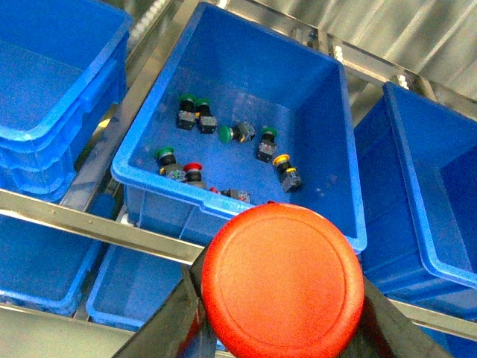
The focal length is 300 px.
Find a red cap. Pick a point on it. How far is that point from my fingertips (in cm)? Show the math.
Where the fingertips would meet: pixel (264, 245), depth ≈ 10.2 cm
Red cap: pixel (284, 287), depth ≈ 6.8 cm
Forward = object depth - fingertip depth = 6.8 - 10.2 = -3.4 cm
Right of the fingertips ≈ 0.2 cm
Down from the fingertips ≈ 0.3 cm
Straight-line distance = sqrt(forward^2 + right^2 + down^2) = sqrt((-3.4)^2 + 0.2^2 + 0.3^2) = 3.4 cm
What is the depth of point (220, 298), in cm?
6.7
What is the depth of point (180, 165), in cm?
52.7
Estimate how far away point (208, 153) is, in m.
0.612
